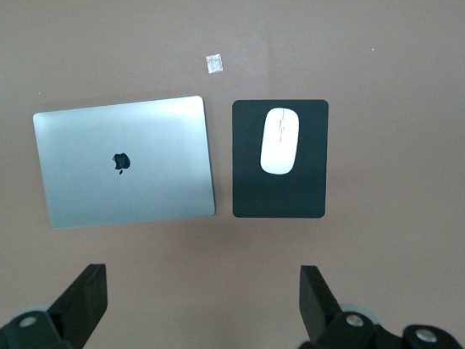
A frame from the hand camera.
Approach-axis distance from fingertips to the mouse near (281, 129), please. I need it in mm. 408
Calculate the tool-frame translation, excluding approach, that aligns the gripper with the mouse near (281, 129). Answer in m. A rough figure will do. right: 0.11 / up: 0.06
